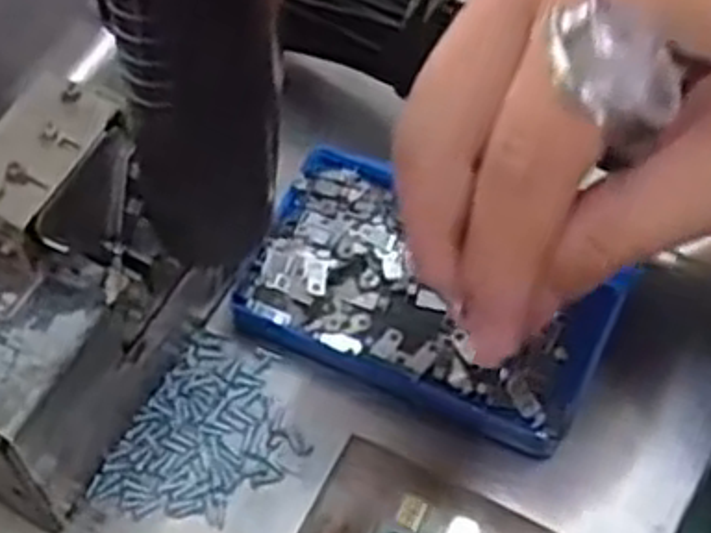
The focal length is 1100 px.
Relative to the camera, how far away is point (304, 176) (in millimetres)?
384

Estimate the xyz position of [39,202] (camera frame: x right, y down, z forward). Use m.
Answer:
(-0.078, -0.016, 0.266)

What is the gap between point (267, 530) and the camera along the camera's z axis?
33.3 cm

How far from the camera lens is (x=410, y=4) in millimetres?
372

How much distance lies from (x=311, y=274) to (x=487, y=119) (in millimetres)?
134

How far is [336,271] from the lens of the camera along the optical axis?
0.374 metres

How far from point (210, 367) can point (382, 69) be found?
0.119 metres

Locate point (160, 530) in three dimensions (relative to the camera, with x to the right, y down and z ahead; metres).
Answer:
(-0.060, 0.082, 0.332)

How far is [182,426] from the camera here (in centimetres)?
34.8

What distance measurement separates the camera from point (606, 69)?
17.1cm

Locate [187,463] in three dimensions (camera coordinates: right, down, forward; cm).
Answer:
(-5.3, 6.3, 34.2)

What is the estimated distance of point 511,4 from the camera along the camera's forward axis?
241mm

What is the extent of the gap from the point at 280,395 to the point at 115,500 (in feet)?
0.205

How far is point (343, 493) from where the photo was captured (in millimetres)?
314

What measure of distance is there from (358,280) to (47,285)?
0.403ft

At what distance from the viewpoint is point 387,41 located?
1.236ft
